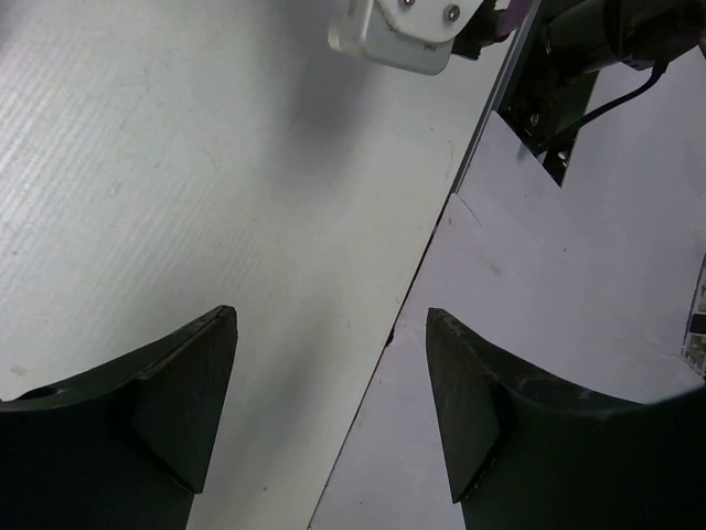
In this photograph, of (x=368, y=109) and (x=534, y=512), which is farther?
(x=368, y=109)

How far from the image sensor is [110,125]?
0.23 metres

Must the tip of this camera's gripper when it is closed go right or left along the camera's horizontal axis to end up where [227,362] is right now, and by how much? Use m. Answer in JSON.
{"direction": "left", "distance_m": 0.033}

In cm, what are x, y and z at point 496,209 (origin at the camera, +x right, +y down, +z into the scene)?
(13.7, -5.4, 39.0)

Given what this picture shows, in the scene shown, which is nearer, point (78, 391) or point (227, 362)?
point (78, 391)

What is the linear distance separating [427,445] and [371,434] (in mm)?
61

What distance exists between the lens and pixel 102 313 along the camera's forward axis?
229mm

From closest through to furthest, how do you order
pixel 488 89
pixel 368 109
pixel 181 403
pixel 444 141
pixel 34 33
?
pixel 181 403 < pixel 34 33 < pixel 368 109 < pixel 444 141 < pixel 488 89

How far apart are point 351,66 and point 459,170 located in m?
0.12

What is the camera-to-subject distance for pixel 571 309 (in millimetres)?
461

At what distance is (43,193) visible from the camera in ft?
0.70

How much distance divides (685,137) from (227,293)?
2.183ft

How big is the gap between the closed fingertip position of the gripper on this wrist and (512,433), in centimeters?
8.5

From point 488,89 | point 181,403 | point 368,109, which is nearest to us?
point 181,403

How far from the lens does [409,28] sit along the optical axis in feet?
0.46

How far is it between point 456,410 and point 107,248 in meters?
0.20

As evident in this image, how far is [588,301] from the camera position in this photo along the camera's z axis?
47.8 centimetres

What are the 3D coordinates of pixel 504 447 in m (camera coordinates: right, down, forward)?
(0.028, 0.031, 0.075)

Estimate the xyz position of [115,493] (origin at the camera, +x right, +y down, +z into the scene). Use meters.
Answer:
(-0.039, 0.038, 0.073)

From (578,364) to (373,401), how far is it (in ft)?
0.91

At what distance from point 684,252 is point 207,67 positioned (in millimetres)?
669

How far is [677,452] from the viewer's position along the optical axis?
4.0cm

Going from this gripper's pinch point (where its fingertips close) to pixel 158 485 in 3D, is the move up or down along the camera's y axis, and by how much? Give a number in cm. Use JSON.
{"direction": "down", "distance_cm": 2.8}

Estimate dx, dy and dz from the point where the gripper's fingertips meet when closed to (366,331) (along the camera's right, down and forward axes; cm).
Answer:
(2.2, 2.9, 17.1)

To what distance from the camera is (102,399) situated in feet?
0.23

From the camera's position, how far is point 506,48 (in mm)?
392

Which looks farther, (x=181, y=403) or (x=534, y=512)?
(x=181, y=403)
